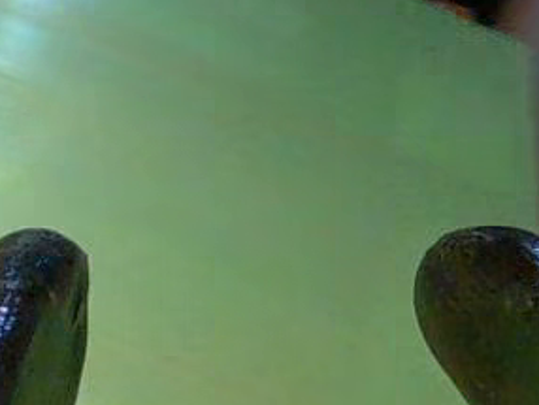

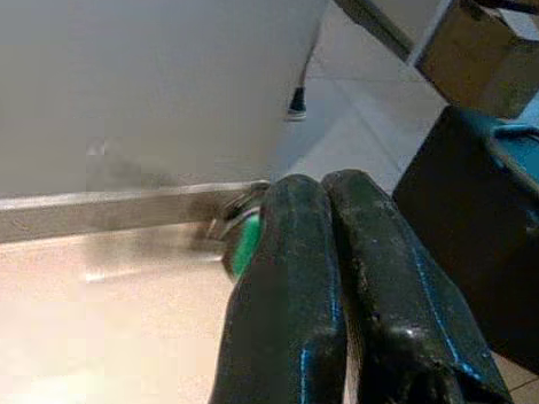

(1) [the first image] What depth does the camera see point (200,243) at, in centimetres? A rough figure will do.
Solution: Point (200,243) sits about 32 centimetres away.
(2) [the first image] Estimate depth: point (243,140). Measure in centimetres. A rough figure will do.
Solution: I'd estimate 38 centimetres.
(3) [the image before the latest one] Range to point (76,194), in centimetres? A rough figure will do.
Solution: 31 centimetres or so.
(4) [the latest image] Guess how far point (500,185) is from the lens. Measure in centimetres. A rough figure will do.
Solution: About 84 centimetres.
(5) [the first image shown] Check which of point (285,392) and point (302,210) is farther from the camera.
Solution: The more distant is point (302,210).
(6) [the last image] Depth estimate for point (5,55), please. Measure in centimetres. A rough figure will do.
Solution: Approximately 62 centimetres.
